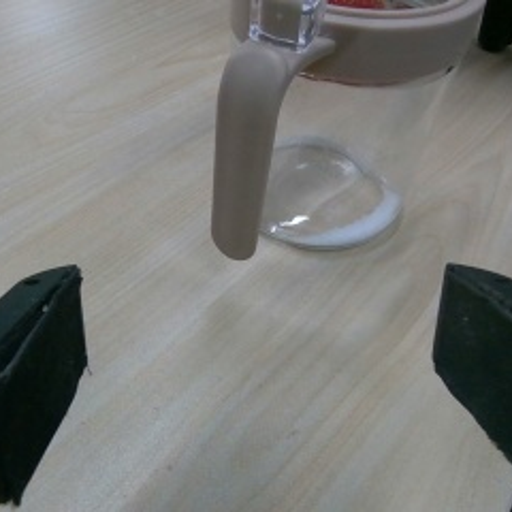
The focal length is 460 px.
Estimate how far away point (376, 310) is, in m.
0.175
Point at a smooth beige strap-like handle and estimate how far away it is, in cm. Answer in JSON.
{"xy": [263, 67], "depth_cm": 11.9}
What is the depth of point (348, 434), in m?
0.144
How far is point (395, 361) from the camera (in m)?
0.161
